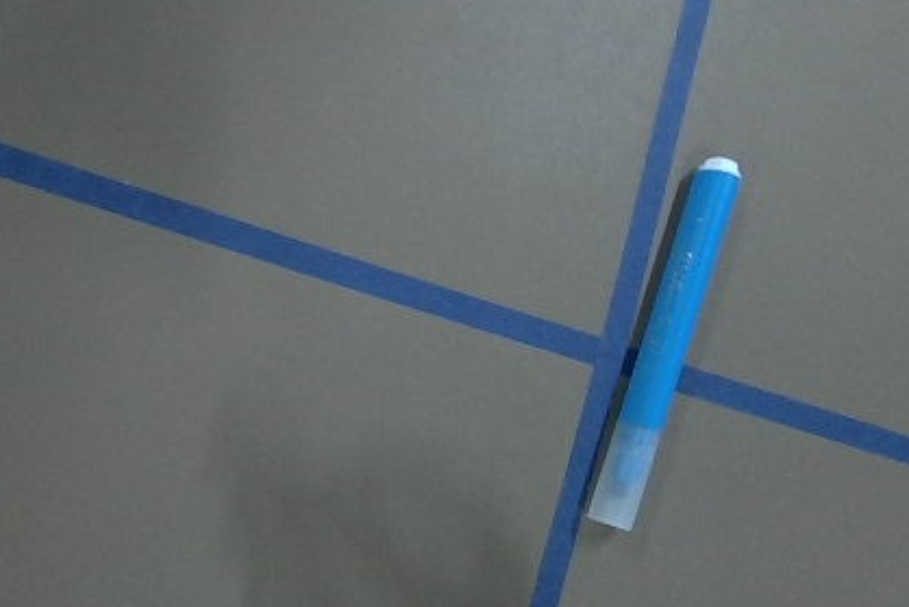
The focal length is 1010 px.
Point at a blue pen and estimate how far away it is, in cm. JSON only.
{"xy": [690, 266], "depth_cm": 32.5}
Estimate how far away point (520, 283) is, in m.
0.33
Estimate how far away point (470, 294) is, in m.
0.32
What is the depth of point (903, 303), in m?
0.36
